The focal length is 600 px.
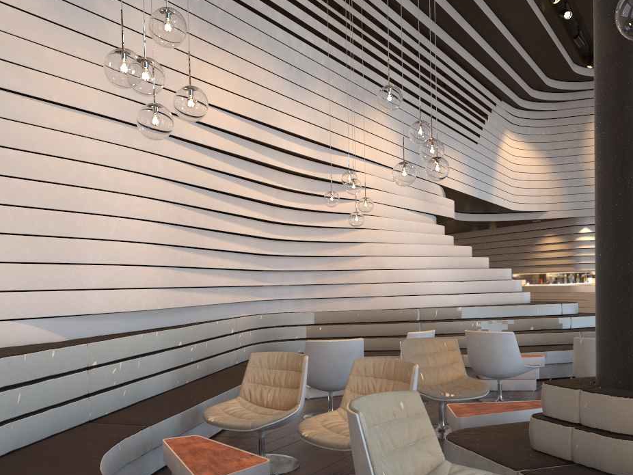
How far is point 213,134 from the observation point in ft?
18.4

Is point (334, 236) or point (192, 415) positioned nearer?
point (192, 415)

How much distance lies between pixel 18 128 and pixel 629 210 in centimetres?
358

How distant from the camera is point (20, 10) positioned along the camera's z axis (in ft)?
13.3

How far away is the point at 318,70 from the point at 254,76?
4.14 feet

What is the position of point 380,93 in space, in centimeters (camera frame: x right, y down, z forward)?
(41, -92, 404)

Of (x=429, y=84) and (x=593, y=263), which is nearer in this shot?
(x=429, y=84)

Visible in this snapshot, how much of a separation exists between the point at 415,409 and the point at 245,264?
4.15 metres

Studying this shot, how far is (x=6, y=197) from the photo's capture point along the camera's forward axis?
3800 mm

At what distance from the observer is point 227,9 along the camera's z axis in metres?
5.81

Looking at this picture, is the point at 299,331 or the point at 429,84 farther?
the point at 429,84

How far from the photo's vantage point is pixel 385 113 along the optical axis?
8.64 metres

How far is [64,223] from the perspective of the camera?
414 cm

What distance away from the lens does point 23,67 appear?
3.99 m

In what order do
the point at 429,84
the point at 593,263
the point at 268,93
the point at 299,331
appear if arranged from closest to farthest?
1. the point at 268,93
2. the point at 299,331
3. the point at 429,84
4. the point at 593,263

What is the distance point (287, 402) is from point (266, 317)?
333cm

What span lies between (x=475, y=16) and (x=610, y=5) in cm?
784

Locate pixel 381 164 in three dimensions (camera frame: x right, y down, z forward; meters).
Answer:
(0.89, -0.99, 8.46)

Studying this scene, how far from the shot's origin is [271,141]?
6.33m

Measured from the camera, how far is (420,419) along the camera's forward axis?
267 centimetres

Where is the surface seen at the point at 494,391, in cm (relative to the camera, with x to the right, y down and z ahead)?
(202, 174, 670)

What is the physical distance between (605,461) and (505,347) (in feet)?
10.4

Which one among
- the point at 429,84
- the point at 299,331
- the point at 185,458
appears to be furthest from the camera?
the point at 429,84
